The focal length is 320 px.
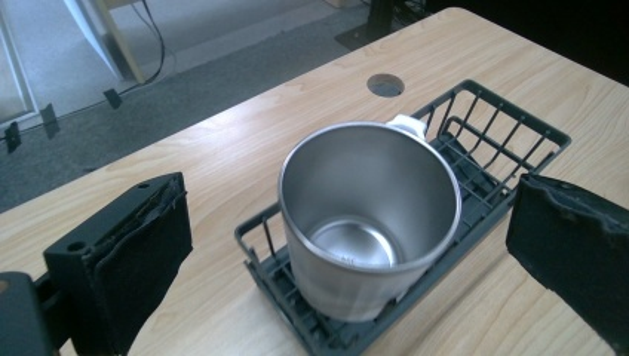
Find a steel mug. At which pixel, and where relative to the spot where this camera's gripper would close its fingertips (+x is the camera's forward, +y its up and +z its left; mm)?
[370,215], offset (104, -18, -28)

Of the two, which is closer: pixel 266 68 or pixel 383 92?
pixel 383 92

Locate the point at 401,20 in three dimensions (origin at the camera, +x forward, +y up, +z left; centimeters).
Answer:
(147.8, 73.0, -39.9)

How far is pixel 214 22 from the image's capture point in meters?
1.77

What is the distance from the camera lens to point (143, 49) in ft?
5.20

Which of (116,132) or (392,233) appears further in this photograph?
(116,132)

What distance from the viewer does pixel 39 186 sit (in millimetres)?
1141

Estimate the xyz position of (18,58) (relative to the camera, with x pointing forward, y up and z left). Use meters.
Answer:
(1.601, 0.599, 1.480)

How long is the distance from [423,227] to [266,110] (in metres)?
0.28

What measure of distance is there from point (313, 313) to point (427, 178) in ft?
0.45

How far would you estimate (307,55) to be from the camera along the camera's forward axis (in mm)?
1589

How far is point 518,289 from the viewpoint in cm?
27.2

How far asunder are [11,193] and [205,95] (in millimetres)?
779

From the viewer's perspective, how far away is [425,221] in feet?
0.60

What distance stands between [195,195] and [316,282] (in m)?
0.22

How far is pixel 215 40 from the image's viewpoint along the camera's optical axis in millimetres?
1675

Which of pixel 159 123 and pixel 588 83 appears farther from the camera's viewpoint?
pixel 159 123

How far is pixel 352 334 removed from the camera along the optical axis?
242 mm

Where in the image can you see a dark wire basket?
(496, 141)
